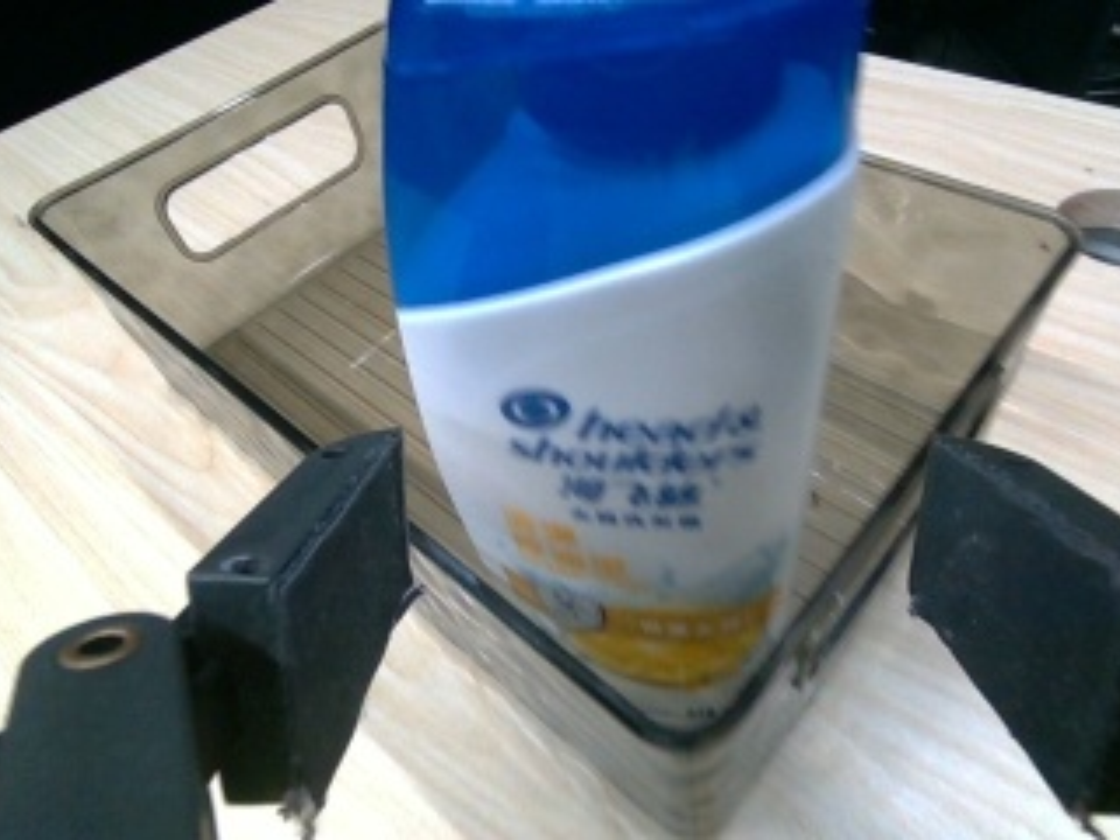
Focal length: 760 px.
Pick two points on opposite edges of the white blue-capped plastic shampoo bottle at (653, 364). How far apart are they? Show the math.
Actual size ≈ 5.3 cm
Edges: (411, 364), (824, 364)
Apparent size = 824 - 411 = 413 px
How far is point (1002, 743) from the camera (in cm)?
17.8
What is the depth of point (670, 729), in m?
0.115
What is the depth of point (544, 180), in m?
0.079
